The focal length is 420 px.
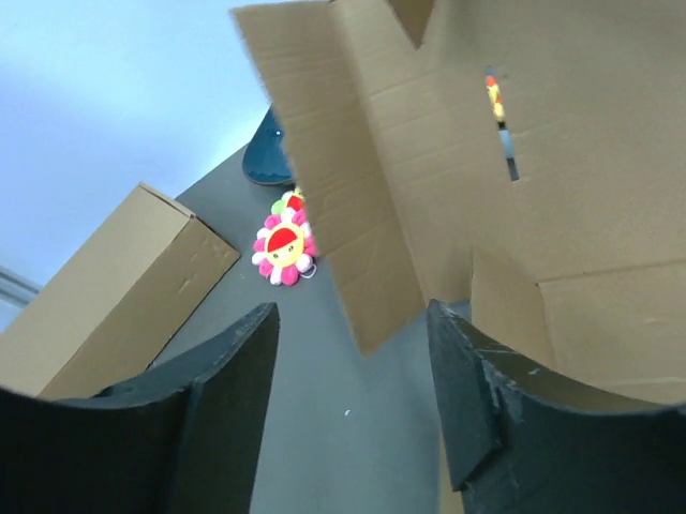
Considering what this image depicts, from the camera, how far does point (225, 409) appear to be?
8.9 cm

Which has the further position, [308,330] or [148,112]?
[148,112]

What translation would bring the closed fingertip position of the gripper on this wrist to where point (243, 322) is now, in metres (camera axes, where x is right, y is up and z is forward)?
(-0.032, 0.000, -0.026)

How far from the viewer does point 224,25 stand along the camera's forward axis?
49.7 centimetres

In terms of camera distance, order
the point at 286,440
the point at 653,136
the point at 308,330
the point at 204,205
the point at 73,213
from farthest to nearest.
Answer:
the point at 73,213 > the point at 204,205 > the point at 308,330 > the point at 286,440 > the point at 653,136

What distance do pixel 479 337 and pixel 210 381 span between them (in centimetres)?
6.6

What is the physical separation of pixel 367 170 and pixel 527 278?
10.6 cm

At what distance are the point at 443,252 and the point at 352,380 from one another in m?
0.101

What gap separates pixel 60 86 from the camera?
0.491 m

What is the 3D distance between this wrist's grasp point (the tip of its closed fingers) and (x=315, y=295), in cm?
18.2

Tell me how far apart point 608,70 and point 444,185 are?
0.089 meters

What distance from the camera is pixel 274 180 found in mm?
414

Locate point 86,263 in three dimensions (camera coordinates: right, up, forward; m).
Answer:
(-0.284, -0.007, 0.450)

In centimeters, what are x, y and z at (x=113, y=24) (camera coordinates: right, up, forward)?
(-26.6, 26.4, 46.7)

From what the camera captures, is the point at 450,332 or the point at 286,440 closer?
the point at 450,332

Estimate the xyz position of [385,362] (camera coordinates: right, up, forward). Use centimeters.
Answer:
(2.3, -6.6, 26.3)

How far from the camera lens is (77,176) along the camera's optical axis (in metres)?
0.559

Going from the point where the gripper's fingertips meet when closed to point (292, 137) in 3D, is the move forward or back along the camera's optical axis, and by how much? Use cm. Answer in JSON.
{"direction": "forward", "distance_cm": 4.8}

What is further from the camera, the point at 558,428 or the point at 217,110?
the point at 217,110

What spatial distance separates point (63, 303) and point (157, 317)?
0.396ft

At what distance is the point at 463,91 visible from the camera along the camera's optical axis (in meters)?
0.209

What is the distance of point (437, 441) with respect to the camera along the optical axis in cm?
21.9

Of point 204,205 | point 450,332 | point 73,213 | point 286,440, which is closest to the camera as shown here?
point 450,332

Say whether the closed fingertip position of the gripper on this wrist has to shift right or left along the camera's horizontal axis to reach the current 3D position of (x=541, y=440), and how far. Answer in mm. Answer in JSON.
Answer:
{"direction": "right", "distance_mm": 26}

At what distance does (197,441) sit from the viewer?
0.075 meters

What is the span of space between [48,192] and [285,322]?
1.476ft

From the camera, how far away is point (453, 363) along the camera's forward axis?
4.28 inches
